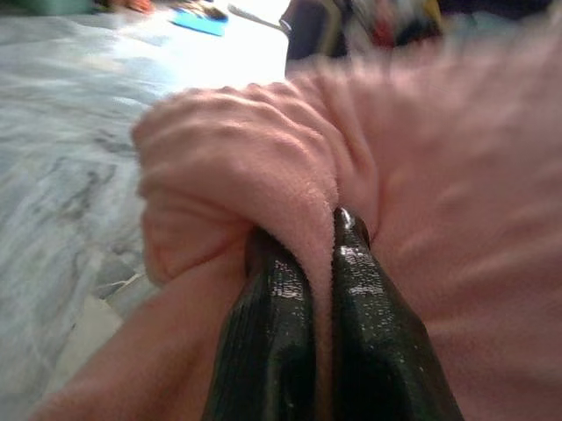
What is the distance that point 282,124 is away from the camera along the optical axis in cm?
11.0

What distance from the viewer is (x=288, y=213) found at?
0.075 meters

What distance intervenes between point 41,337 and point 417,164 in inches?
33.44

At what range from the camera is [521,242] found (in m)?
0.085

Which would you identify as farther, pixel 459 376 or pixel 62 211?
pixel 62 211

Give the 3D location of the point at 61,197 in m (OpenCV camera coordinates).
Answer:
(-0.607, -0.029, 0.974)

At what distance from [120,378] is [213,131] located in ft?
0.231

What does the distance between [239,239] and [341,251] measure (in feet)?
0.104

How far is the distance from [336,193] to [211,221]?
0.118 feet

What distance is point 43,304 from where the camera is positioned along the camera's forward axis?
2.509 ft

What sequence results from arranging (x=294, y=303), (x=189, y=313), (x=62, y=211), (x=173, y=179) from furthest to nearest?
(x=62, y=211)
(x=173, y=179)
(x=189, y=313)
(x=294, y=303)

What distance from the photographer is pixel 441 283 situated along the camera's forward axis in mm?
83

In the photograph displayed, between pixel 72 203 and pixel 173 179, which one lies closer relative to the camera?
pixel 173 179

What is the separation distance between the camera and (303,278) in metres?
0.067

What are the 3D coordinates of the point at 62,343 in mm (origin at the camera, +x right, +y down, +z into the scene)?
(-447, 274, 719)

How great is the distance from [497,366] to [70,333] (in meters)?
0.854

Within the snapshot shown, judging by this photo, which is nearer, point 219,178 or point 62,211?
point 219,178

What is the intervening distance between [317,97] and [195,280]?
84mm

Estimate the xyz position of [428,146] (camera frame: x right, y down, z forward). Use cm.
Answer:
(4.8, -2.1, 11.7)

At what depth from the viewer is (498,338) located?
0.240 ft

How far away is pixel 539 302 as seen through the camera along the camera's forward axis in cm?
7.6

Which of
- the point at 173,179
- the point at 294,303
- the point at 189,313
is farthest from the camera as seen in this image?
the point at 173,179

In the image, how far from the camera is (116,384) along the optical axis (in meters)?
0.071
